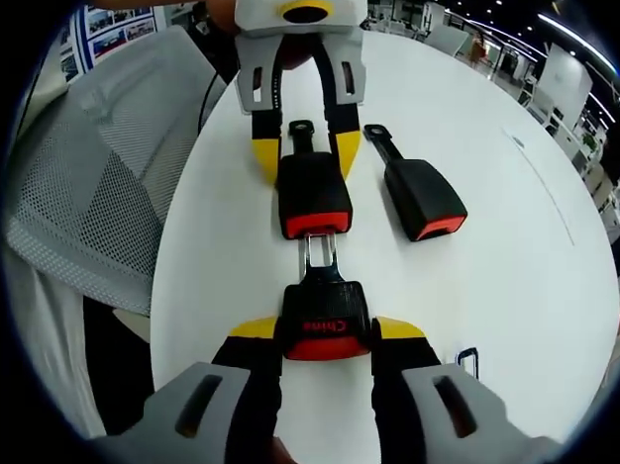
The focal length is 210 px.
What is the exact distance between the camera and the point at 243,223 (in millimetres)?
165

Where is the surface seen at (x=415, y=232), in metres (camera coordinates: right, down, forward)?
(0.077, 0.000, 0.139)

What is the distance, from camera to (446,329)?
0.389 feet

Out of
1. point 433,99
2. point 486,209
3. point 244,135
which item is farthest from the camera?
point 433,99

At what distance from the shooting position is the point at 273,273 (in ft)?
0.47

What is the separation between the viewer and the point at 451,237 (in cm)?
15.5

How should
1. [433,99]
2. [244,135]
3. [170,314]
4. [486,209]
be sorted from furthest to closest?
[433,99]
[244,135]
[486,209]
[170,314]

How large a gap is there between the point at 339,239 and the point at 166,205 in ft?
0.62

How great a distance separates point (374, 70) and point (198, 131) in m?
0.38

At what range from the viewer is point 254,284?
14.0 cm

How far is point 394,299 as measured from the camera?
0.13 m

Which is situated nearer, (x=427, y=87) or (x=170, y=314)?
(x=170, y=314)

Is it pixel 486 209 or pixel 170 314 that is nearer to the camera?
pixel 170 314

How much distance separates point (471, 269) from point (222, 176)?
25.1 centimetres

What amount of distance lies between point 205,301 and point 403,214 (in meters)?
0.16

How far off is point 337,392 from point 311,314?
57mm

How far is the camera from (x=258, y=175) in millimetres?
192

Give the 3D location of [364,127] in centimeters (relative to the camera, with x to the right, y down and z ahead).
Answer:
(6.3, -12.2, 21.7)

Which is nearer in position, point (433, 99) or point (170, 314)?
point (170, 314)

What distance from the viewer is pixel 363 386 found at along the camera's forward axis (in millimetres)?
104

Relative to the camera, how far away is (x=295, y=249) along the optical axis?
0.503 feet

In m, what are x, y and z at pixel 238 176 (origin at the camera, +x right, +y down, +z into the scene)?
(-0.071, -0.054, 0.193)

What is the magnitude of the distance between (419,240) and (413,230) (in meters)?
0.02
